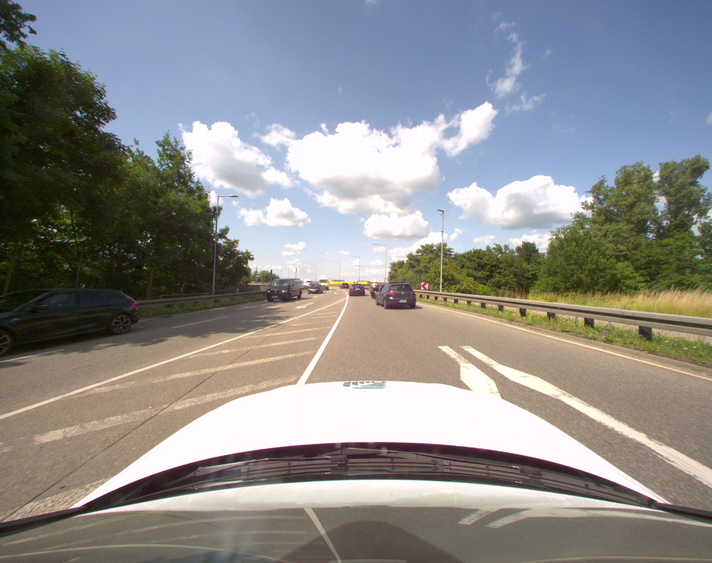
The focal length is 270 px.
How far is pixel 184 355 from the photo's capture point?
571 centimetres

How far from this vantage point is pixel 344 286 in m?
61.9

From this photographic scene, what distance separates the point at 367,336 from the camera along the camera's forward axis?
24.0 feet

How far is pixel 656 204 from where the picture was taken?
162 feet

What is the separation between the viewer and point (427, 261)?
45.4 metres

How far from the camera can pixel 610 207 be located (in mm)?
52074

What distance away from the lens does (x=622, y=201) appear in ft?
159

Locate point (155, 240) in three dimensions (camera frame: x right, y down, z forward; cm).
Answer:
(-1480, -277, 1923)

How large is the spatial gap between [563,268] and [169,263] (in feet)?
159

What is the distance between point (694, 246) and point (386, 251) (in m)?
39.9

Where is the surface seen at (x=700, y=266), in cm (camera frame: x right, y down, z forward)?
(3853, -147, 3024)

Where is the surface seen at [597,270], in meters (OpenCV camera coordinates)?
(33.08, -1.34, 37.34)

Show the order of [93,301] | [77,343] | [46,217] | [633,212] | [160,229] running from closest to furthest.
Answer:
[77,343], [93,301], [46,217], [160,229], [633,212]

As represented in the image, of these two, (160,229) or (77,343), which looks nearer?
(77,343)

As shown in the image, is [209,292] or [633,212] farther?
[633,212]

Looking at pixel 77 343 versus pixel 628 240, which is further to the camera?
pixel 628 240

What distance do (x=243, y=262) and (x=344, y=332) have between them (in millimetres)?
22940

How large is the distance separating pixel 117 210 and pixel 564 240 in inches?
2092

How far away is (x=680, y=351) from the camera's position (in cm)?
490

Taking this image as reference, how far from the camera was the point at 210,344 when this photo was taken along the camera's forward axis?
6.81m

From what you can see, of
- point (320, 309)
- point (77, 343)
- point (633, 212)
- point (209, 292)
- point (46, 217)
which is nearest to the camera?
point (77, 343)

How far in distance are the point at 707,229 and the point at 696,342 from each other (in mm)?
42954

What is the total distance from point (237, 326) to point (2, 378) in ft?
17.9
